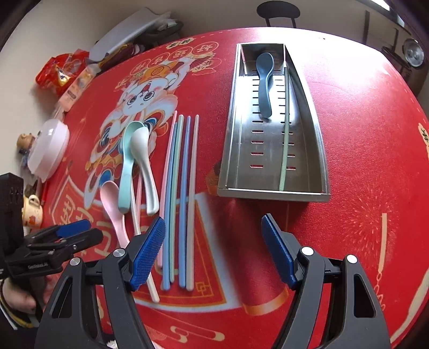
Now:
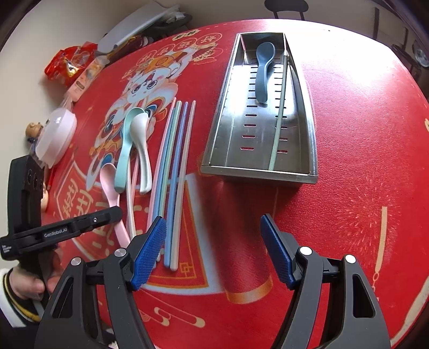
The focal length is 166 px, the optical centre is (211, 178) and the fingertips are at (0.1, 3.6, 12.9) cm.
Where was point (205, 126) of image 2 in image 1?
[212, 143]
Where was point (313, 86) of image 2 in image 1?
[314, 99]
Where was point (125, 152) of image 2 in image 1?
[127, 170]
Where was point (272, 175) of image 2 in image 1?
[286, 196]
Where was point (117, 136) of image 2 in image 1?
[115, 151]
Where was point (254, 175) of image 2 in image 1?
[268, 197]
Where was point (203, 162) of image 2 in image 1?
[220, 185]
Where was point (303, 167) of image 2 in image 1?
[313, 184]
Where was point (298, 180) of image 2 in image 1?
[311, 199]
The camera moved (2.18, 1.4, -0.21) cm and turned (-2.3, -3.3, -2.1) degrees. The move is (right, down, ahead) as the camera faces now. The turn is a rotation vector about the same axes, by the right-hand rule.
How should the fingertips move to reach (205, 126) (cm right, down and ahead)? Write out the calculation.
Same point in image 1: (212, 143)
Lens distortion: small
Corrected for the turn = (212, 143) rotated by (2.3, 3.3, 2.1) degrees = (223, 136)
Shift in x = 223 − 205 = 18 px
Pixels from centre = 223 − 211 = 12 px
Depth = (focal length × move right − pixels from centre × move ahead) ÷ shift = (166 × 2.18 − 12 × (-0.21)) ÷ 18 = (361.88 − (-2.52)) ÷ 18 = 364.4 ÷ 18 = 20.2 cm
Right of the camera ≈ -0.8 cm
Down from the camera ≈ -6.5 cm
From the fingertips = (right, down, depth) − fingertips = (-0.8, -6.5, 20.2) − (0.1, 3.6, 12.9) = (-0.9, -10.1, 7.3) cm
If I closed now, would that point be between the fingertips? no
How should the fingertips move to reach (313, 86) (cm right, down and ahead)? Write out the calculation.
Same point in image 1: (314, 99)
Lens distortion: too large to triangulate
Depth ≈ 17.9 cm
Right of the camera ≈ 14.7 cm
Down from the camera ≈ -13.4 cm
From the fingertips = (right, down, depth) − fingertips = (14.7, -13.4, 17.9) − (0.1, 3.6, 12.9) = (14.6, -17.0, 5.0) cm
If I closed now, would that point be between the fingertips? no
